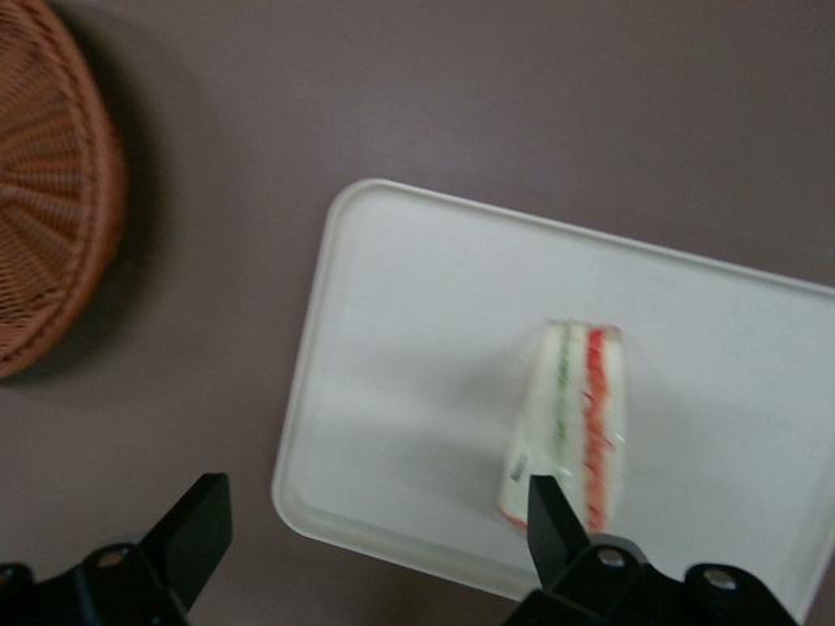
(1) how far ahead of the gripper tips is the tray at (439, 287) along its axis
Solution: Around 195 mm
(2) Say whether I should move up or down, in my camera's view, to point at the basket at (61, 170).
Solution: Up
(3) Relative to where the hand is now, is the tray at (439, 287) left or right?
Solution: Right
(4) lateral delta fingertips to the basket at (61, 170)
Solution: Left 241 mm
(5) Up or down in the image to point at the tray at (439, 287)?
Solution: Up
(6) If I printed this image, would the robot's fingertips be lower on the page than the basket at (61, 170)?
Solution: Yes
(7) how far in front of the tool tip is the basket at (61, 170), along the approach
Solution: Around 217 mm
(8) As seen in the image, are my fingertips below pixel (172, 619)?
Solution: No
